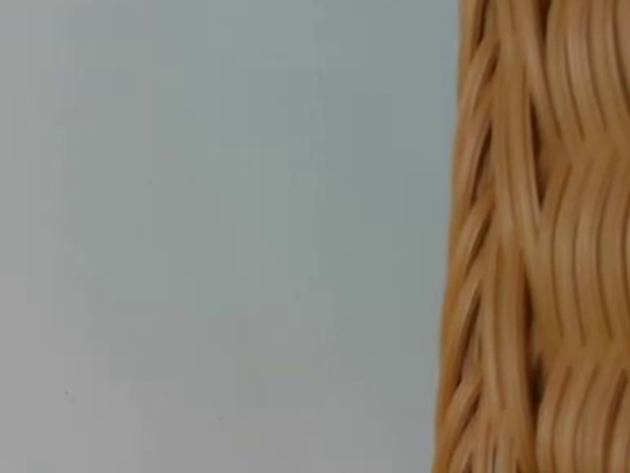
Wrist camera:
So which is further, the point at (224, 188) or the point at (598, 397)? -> The point at (224, 188).
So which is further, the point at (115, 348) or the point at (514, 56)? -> The point at (115, 348).
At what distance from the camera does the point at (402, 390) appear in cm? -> 30.3 centimeters.
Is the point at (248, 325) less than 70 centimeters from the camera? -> Yes.
